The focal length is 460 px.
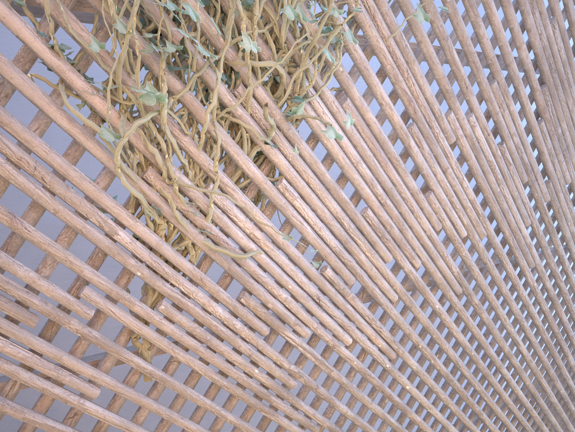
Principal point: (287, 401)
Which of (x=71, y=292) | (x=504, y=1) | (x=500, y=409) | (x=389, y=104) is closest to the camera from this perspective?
(x=71, y=292)

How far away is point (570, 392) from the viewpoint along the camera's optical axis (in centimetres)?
289

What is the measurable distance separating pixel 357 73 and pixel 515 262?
1.19 meters

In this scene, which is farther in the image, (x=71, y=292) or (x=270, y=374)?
(x=270, y=374)

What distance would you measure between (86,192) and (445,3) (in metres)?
1.29

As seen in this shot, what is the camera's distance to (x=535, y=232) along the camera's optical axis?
2.07 metres

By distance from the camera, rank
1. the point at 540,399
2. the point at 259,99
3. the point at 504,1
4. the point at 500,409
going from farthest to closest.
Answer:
the point at 540,399
the point at 500,409
the point at 504,1
the point at 259,99

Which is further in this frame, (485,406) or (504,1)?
(485,406)

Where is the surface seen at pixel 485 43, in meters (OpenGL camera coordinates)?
(0.68, 1.22, -1.57)

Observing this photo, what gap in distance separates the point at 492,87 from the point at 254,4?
1.02 m

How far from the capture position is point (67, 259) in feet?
3.38

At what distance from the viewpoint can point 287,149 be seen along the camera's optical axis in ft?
4.13

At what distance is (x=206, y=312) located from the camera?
4.15 ft

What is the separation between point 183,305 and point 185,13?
607 mm

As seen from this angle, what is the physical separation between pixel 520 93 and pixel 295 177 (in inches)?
43.6

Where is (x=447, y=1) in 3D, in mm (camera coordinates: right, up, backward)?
(496, 1241, -1435)

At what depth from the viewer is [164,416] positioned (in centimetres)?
128

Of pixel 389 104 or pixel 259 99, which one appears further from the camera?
pixel 389 104

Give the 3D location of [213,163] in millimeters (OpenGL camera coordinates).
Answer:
(-180, 580, -1128)

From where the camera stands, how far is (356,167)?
1.41 meters

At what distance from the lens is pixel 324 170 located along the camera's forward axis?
1344mm

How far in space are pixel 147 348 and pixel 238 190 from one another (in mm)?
479

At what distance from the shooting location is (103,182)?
1081mm
